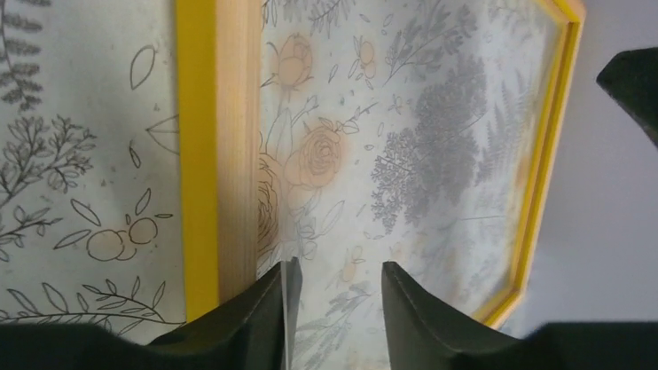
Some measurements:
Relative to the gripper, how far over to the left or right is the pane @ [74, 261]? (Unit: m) left by 0.069
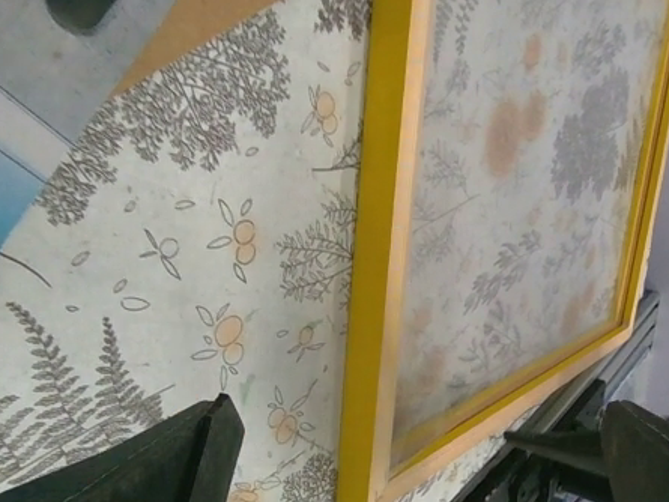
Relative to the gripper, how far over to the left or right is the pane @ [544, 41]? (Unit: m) right by 0.074
